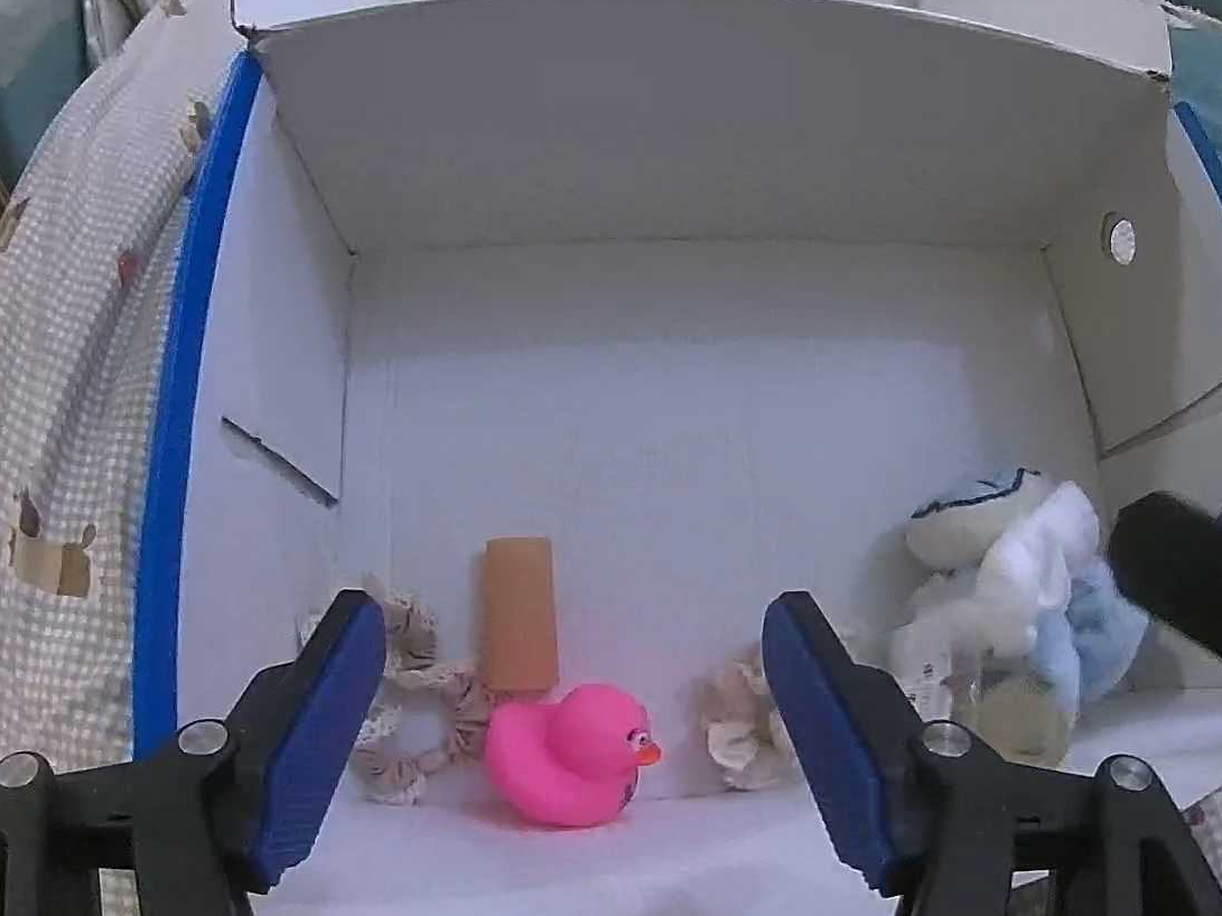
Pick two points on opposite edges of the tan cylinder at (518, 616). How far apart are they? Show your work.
Actual span ≈ 2.6 cm
Edge pixels: (479, 619), (556, 615)
Span in pixels = √((556 - 479)² + (619 - 615)²) = 77 px
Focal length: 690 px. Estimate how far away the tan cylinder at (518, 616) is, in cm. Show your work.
Depth = focal length × actual span / span in pixels = 690 × 2.6 / 77 = 23.3 cm
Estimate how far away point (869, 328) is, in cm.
26.3
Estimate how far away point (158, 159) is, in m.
0.351
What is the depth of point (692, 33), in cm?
18.1
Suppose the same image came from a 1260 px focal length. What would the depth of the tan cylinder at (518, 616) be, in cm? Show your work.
Depth = focal length × actual span / span in pixels = 1260 × 2.6 / 77 = 42.5 cm
